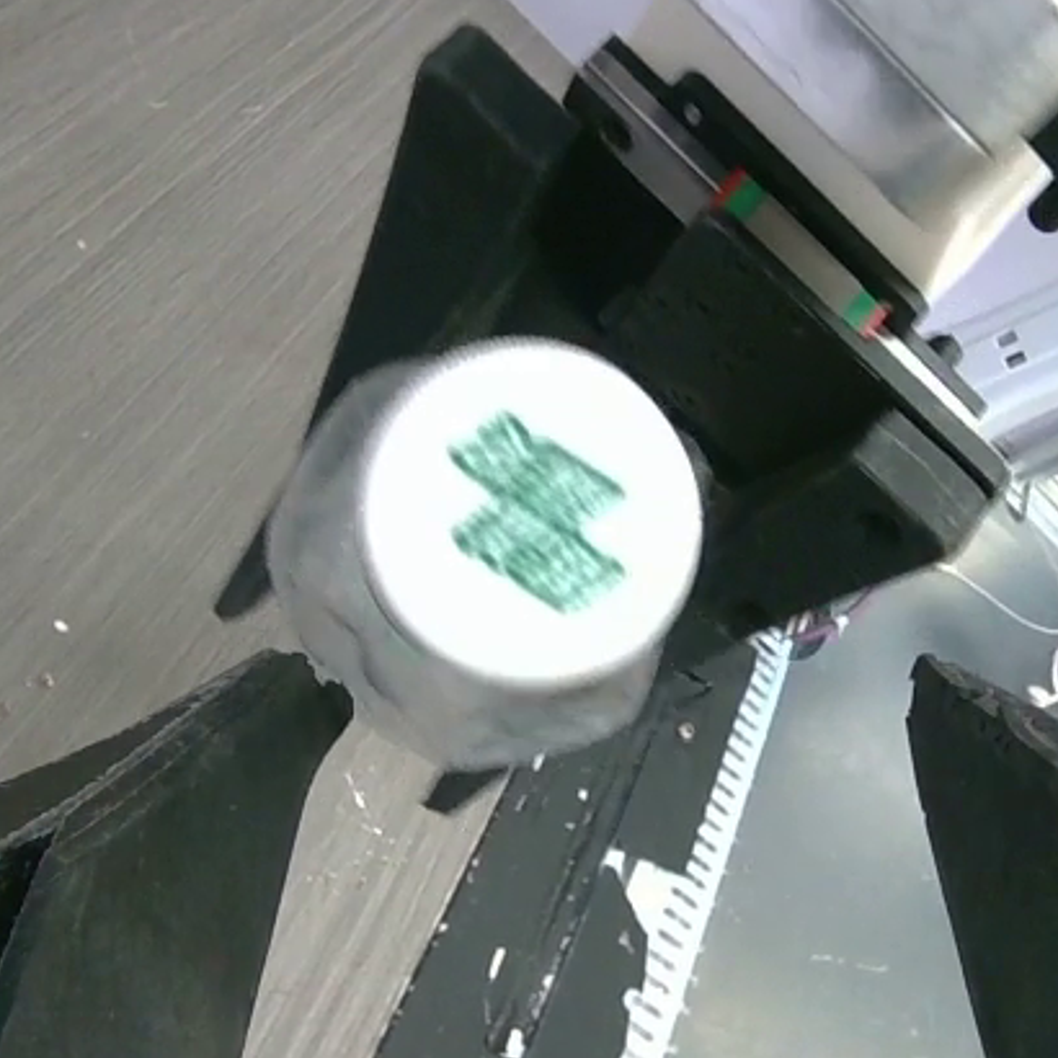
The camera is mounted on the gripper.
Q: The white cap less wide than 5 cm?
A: yep
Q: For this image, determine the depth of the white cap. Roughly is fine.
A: 9 cm
